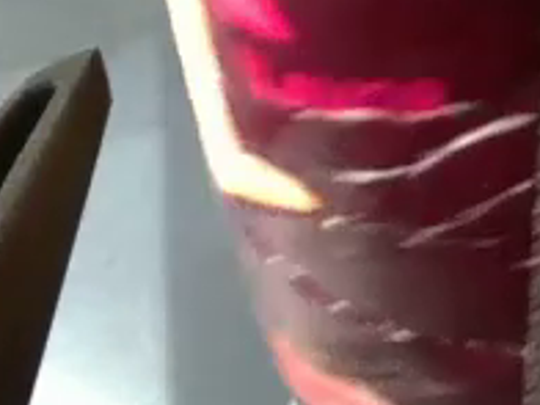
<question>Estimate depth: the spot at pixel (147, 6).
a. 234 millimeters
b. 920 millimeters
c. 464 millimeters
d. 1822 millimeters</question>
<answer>a</answer>
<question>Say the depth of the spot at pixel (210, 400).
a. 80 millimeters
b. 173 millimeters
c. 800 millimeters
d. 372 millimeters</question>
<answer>b</answer>
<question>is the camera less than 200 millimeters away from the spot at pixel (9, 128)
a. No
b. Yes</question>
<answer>b</answer>
